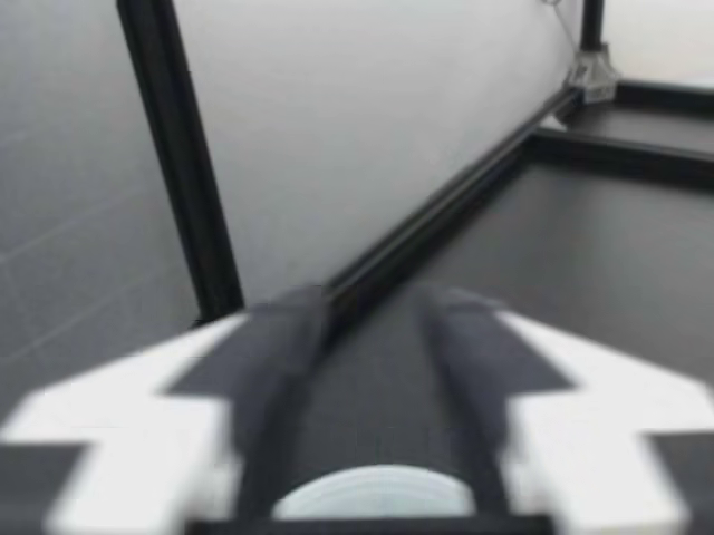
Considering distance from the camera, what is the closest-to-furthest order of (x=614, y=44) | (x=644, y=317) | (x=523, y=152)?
1. (x=644, y=317)
2. (x=523, y=152)
3. (x=614, y=44)

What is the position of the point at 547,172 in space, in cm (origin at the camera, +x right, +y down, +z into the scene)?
(15.6, -8.5, 66.0)

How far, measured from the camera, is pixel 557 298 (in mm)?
494

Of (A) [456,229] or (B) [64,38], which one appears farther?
(A) [456,229]

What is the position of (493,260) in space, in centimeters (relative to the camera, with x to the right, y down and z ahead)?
(8.7, -0.3, 54.3)

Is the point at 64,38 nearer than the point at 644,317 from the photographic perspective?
Yes

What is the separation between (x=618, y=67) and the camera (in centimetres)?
82.9

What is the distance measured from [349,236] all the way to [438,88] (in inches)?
5.89

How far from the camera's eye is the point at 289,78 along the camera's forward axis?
436 millimetres

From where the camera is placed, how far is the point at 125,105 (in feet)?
1.18

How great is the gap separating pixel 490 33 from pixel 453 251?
207mm

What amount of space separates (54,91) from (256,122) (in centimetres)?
12.4

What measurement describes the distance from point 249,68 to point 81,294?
0.512 feet

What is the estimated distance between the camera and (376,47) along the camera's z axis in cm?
49.8

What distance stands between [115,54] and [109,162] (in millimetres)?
54

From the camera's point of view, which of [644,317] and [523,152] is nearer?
[644,317]

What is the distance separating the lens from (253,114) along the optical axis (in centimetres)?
42.1

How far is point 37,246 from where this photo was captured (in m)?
0.34

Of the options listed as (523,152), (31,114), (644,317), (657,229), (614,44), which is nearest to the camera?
(31,114)

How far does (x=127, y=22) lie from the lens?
1.088 ft

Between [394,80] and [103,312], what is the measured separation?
0.881ft

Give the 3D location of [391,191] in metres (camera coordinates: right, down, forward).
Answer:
(0.009, -0.057, 0.562)

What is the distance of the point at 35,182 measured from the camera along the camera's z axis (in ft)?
1.09
